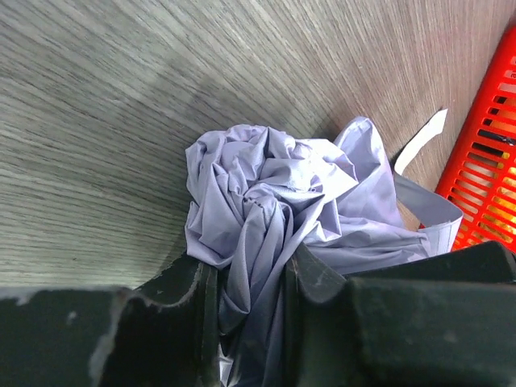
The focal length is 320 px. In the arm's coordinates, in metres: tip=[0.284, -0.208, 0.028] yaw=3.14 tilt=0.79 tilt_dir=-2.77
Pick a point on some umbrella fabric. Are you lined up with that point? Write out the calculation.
Umbrella fabric: pixel (266, 185)
Spot straight below the gripper: (226, 215)
Error right in the image ≈ -0.010 m (as if seen from straight overhead; perspective puts the point's pixel right of the landing spot)
Error up in the image ≈ 0.041 m
Image right, in the arm's axes = (cos(yaw), sin(yaw)) = (cos(3.14), sin(3.14)) = (-1.000, 0.002)
Image up, in the arm's axes = (-sin(yaw), cos(yaw)) = (-0.002, -1.000)
Move = error right × image right + error up × image up = -0.010 × (-1.000, 0.002) + 0.041 × (-0.002, -1.000) = (0.010, -0.041) m
Target = tip + move = (0.284, -0.208) + (0.010, -0.041) = (0.294, -0.249) m
Distance to move = √(0.010² + (-0.041)²) = 0.042 m
Lined up (within 0.02 m)? 0.042 ≥ 0.02, so no
